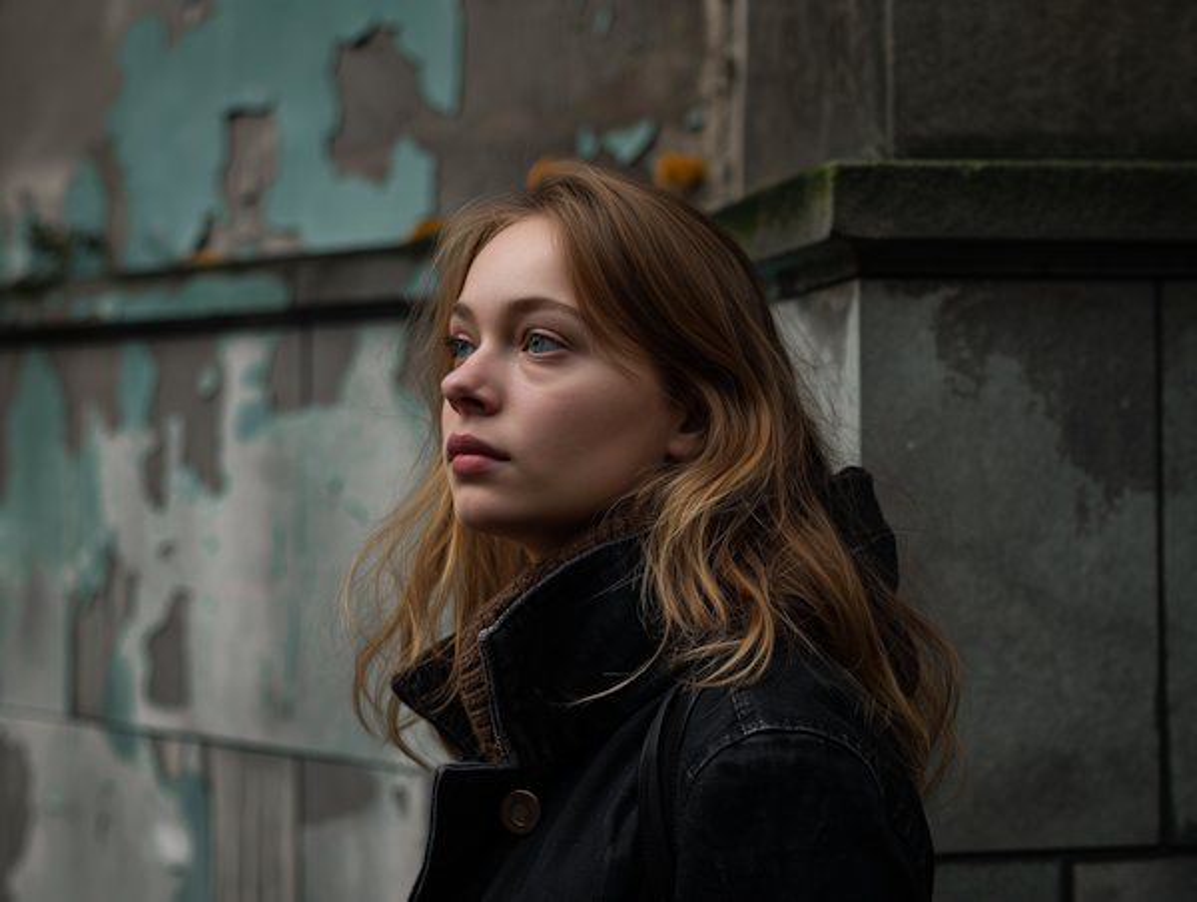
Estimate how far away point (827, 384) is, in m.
2.293
